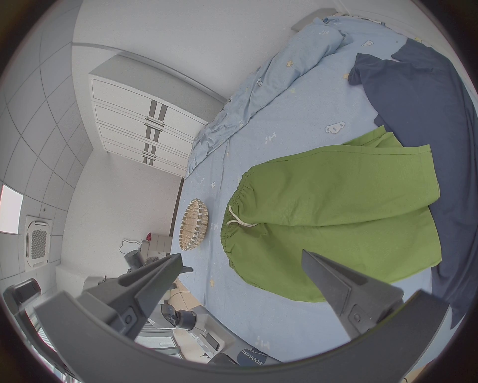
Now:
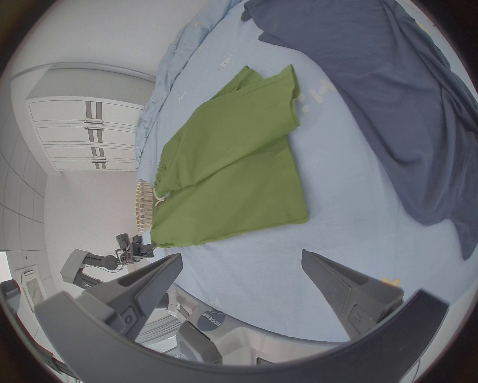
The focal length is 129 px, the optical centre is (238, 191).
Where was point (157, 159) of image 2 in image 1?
[223, 186]
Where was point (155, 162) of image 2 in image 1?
[218, 187]
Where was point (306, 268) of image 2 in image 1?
on the gripper
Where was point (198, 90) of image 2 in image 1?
[296, 142]
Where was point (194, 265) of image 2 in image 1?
[250, 308]
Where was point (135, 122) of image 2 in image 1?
[194, 134]
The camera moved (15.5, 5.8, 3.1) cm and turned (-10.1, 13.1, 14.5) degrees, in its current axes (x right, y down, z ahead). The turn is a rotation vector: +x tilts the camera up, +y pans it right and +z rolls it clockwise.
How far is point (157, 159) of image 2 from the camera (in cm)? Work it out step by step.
Same point in image 1: (223, 186)
Lens distortion: too large to triangulate
Depth ≈ 54.0 cm
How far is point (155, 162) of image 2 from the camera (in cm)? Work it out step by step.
Same point in image 1: (218, 187)
Lens distortion: too large to triangulate
Depth ≈ 56.3 cm
